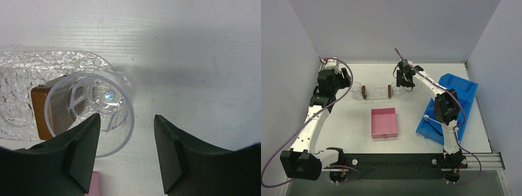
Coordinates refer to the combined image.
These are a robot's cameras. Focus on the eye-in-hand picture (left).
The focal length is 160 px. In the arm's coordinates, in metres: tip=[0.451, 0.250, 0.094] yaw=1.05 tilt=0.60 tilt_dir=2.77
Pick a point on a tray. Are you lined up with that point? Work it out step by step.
Tray: at (16, 110)
Going straight down, the gripper lands at: (133, 94)
Offset right in the image: about -0.189 m
Offset up in the image: about -0.032 m
Image right, in the arm's axes = (cos(yaw), sin(yaw)) = (cos(1.05), sin(1.05)) = (0.498, 0.867)
Image up, in the arm's axes = (-sin(yaw), cos(yaw)) = (-0.867, 0.498)
Move = offset right * image right + offset up * image up = -0.189 * (0.498, 0.867) + (-0.032) * (-0.867, 0.498) = (-0.066, -0.180) m
Target = tip + move = (0.451, 0.250) + (-0.066, -0.180) = (0.385, 0.070) m
Length of the move = sqrt((-0.066)^2 + (-0.180)^2) = 0.192 m
Lined up (within 0.02 m)? 0.192 >= 0.02, so no
